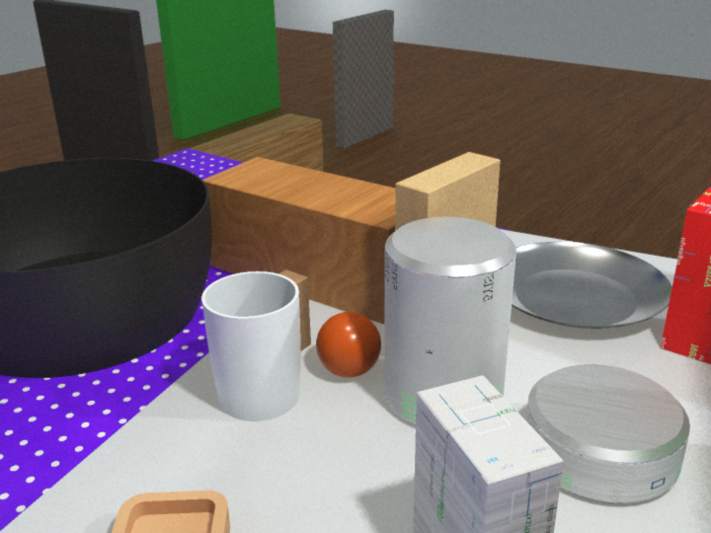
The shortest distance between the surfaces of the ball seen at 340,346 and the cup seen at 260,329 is 0.014 m.
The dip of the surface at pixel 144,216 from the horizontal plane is 78°.
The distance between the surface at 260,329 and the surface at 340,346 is 0.066 m.
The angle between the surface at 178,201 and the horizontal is 85°.
